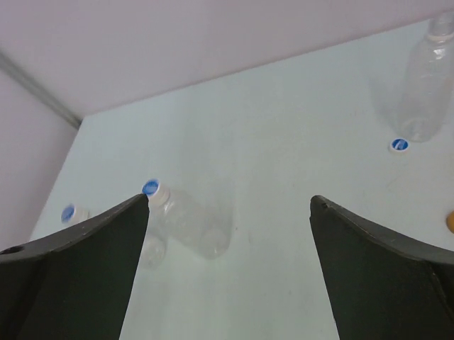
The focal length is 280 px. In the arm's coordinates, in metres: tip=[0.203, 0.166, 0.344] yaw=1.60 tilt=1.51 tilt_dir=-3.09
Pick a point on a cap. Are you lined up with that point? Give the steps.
Cap: pixel (158, 193)
Going straight down, the gripper lands at: (318, 305)
Offset right in the image ≈ -0.145 m
Offset up in the image ≈ 0.106 m
Image right, in the arm's axes = (cos(yaw), sin(yaw)) = (cos(1.60), sin(1.60)) = (-0.029, 1.000)
Image up, in the arm's axes = (-sin(yaw), cos(yaw)) = (-1.000, -0.029)
Move = offset right × image right + offset up × image up = -0.145 × (-0.029, 1.000) + 0.106 × (-1.000, -0.029) = (-0.102, -0.148) m
New position = tip + move = (0.203, 0.166) + (-0.102, -0.148) = (0.101, 0.018) m
Distance to move = √((-0.102)² + (-0.148)²) = 0.180 m
Lined up (within 0.02 m)? 0.180 ≥ 0.02, so no
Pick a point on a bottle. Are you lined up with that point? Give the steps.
Bottle: pixel (166, 209)
Going straight down, the gripper lands at: (318, 305)
Offset right in the image ≈ -0.152 m
Offset up in the image ≈ 0.099 m
Image right, in the arm's axes = (cos(yaw), sin(yaw)) = (cos(1.60), sin(1.60)) = (-0.029, 1.000)
Image up, in the arm's axes = (-sin(yaw), cos(yaw)) = (-1.000, -0.029)
Move = offset right × image right + offset up × image up = -0.152 × (-0.029, 1.000) + 0.099 × (-1.000, -0.029) = (-0.095, -0.155) m
New position = tip + move = (0.203, 0.166) + (-0.095, -0.155) = (0.108, 0.011) m
Distance to move = √((-0.095)² + (-0.155)²) = 0.182 m
Lined up (within 0.02 m)? 0.182 ≥ 0.02, so no
